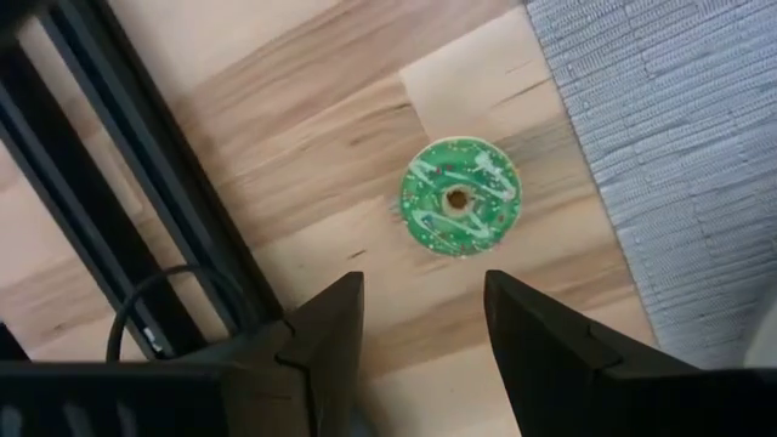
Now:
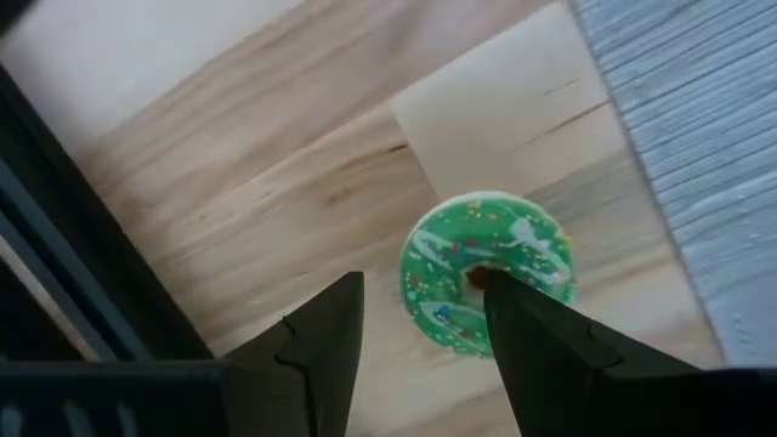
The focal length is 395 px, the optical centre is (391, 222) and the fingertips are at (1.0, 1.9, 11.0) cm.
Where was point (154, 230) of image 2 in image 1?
[222, 160]
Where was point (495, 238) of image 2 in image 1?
[466, 165]
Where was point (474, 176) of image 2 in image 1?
[457, 128]
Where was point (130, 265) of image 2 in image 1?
[203, 185]
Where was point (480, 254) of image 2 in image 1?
[455, 176]
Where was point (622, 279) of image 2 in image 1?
[558, 209]
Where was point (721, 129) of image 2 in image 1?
[625, 102]
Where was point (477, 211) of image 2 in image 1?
[454, 146]
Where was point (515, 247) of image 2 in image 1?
[478, 171]
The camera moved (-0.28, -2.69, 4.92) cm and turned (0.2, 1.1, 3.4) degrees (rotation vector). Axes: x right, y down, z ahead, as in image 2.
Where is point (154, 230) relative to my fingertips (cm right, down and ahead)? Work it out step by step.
Match in image 1: (222, 160)
Lens distortion: small
Corrected for the turn = (222, 160) rotated by (-0.2, -1.1, -3.4) degrees = (210, 171)
Shift in y = 171 - 230 = -59 px
Pixels from centre = 171 - 222 = -51 px
Depth = (focal length * move down - pixels from centre * move ahead) / shift = (395 * (-2.69) - (-51) * 4.92) / (-59) = (-1062.55 - (-250.92)) / (-59) = -811.63 / (-59) = 13.8 cm
Right of the camera = (x - centre x) * depth / focal length = (154 - 391) * 13.8 / 395 = -8.3 cm
Down from the camera = (y - centre y) * depth / focal length = (230 - 222) * 13.8 / 395 = 0.3 cm
Offset = (right, down, depth) - fingertips = (-8.3, 0.3, 13.8) - (1.0, 1.9, 11.0) = (-9.3, -1.6, 2.8) cm
Between the fingers? no
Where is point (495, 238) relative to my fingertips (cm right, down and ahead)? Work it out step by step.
Match in image 1: (466, 165)
Lens distortion: small
Corrected for the turn = (466, 165) rotated by (-0.2, -1.1, -3.4) degrees = (455, 162)
Shift in y = 162 - 238 = -76 px
Pixels from centre = 162 - 222 = -60 px
Depth = (focal length * move down - pixels from centre * move ahead) / shift = (395 * (-2.69) - (-60) * 4.92) / (-76) = (-1062.55 - (-295.2)) / (-76) = -767.35 / (-76) = 10.1 cm
Right of the camera = (x - centre x) * depth / focal length = (495 - 391) * 10.1 / 395 = 2.7 cm
Down from the camera = (y - centre y) * depth / focal length = (238 - 222) * 10.1 / 395 = 0.4 cm
Offset = (right, down, depth) - fingertips = (2.7, 0.4, 10.1) - (1.0, 1.9, 11.0) = (1.7, -1.5, -0.9) cm
Between the fingers? maybe
